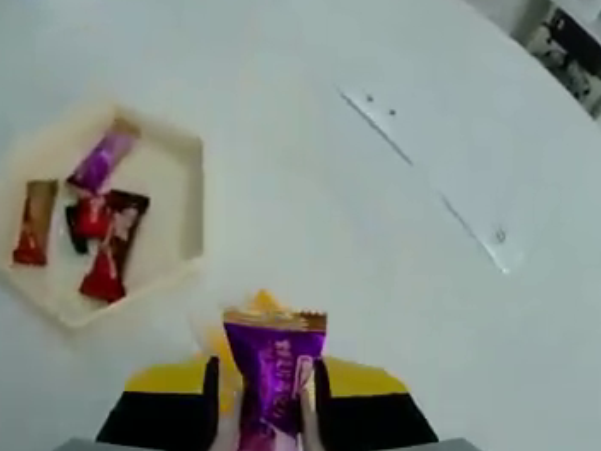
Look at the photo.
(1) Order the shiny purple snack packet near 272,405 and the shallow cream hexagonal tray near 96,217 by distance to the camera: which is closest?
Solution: shiny purple snack packet
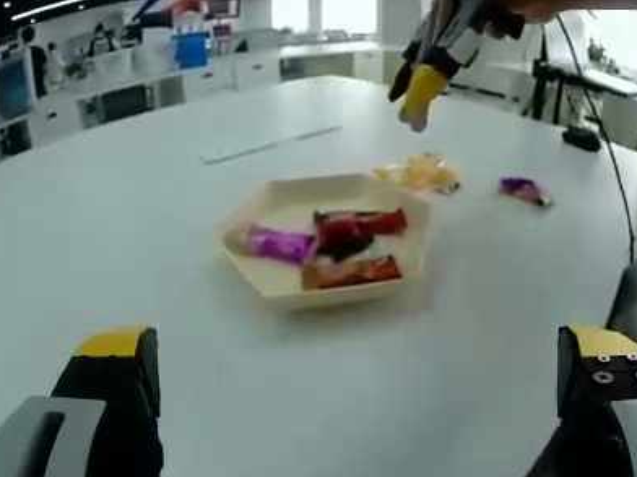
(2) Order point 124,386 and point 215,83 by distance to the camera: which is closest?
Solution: point 124,386
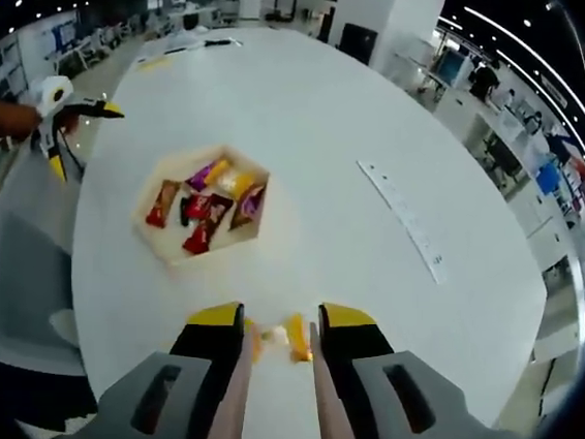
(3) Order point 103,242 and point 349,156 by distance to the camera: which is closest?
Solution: point 103,242
